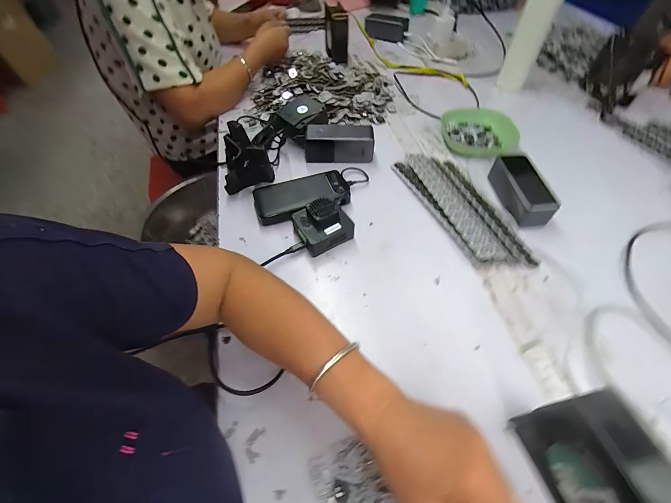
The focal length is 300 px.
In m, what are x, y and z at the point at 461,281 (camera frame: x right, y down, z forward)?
(0.181, 0.043, 0.435)

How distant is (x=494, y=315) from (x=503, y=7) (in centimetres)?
122.4

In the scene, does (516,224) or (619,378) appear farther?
(516,224)

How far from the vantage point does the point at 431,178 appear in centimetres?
54.4

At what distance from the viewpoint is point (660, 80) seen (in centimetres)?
71.2

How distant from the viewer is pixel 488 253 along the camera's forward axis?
0.45 meters

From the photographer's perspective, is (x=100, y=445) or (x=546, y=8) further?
(x=546, y=8)

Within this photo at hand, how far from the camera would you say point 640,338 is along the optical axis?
0.39 meters

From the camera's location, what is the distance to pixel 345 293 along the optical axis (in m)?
0.43

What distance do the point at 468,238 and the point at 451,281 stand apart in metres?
0.08

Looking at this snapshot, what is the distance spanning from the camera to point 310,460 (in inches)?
12.31

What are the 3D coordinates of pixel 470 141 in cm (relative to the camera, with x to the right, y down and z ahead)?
(27.4, -22.4, 61.8)

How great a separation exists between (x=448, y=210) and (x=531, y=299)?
175 millimetres

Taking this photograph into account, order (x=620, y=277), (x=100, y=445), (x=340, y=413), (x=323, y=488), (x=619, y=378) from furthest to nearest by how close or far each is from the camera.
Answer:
(x=620, y=277)
(x=619, y=378)
(x=323, y=488)
(x=340, y=413)
(x=100, y=445)

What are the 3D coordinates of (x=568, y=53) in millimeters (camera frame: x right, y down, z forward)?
(651, -550, 847)

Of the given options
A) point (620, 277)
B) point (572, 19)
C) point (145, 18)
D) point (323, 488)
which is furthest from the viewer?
point (572, 19)

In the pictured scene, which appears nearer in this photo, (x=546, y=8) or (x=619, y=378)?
(x=619, y=378)

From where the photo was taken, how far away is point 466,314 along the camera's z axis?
40.8 centimetres

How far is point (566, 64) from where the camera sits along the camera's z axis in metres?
0.82

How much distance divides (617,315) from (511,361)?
17.2cm

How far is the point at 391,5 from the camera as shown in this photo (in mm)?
1133

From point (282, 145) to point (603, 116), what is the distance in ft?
2.30

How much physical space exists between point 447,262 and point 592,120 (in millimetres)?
543
